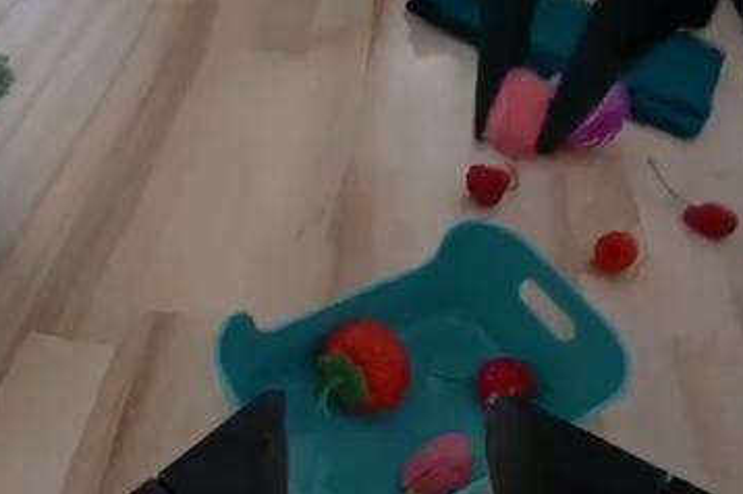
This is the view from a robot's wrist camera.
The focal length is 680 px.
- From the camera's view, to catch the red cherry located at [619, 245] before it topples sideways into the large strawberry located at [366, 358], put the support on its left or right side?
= left
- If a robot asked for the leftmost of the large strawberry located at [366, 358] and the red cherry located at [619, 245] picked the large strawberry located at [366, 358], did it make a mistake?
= no
